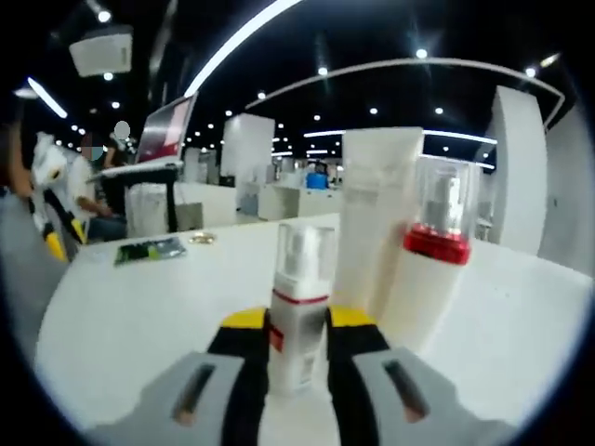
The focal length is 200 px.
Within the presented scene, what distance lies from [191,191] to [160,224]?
20.11 inches

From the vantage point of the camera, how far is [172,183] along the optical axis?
2.033 feet

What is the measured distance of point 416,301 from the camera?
0.076 m

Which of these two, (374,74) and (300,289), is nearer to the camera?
(300,289)

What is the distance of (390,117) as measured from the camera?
3.834 m

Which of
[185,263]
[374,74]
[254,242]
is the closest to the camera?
[185,263]

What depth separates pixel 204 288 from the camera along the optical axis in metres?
0.231

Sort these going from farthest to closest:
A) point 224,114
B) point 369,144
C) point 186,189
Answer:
point 224,114
point 186,189
point 369,144

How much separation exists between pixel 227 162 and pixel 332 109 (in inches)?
114.23

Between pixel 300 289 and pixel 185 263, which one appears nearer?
pixel 300 289

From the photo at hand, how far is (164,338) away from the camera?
0.419ft

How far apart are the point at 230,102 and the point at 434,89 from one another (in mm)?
4325

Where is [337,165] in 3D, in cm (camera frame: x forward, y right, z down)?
(555.1, 116.3, -165.2)

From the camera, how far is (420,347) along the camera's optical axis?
7.5cm

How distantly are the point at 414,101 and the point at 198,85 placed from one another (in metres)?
4.026

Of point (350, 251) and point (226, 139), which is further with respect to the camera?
point (226, 139)

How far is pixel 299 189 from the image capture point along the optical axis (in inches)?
119.87

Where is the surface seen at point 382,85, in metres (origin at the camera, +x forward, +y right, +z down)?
(2.602, 1.514, -2.441)

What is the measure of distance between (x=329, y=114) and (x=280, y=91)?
64.67 inches

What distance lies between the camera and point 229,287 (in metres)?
0.243

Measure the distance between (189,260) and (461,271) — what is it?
0.364 metres

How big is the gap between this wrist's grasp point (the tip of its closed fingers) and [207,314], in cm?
13.2

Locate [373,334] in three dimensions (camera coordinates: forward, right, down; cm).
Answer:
(7.3, 3.5, 5.2)

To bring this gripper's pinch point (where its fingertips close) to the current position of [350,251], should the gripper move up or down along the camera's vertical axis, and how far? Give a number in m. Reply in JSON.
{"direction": "up", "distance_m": 0.037}

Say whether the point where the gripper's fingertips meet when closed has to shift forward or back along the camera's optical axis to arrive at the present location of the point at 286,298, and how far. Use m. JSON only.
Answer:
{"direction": "back", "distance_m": 0.033}

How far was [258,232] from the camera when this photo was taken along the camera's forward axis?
0.515 metres

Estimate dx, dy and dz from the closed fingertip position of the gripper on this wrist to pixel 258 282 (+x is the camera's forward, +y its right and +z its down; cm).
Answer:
(13.7, -6.7, 3.3)
